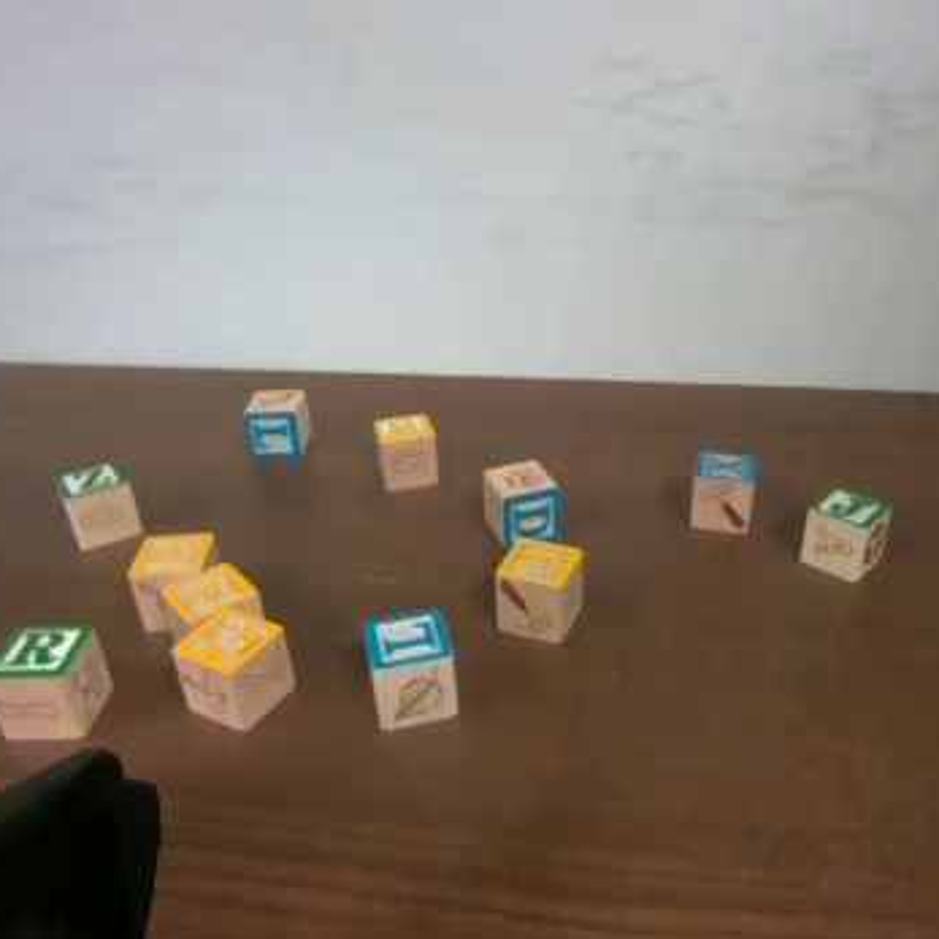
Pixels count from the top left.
Measured from the fingertips, the blue-lettered block seen at 409,645 is 24.6 centimetres away.
